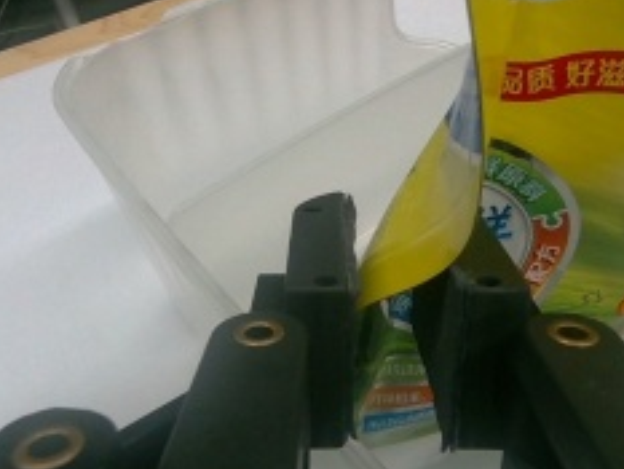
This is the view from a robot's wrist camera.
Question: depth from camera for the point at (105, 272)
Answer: approximately 237 millimetres

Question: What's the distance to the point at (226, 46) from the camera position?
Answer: approximately 190 millimetres

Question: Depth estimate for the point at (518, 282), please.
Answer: approximately 79 millimetres

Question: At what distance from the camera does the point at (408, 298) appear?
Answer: approximately 99 millimetres

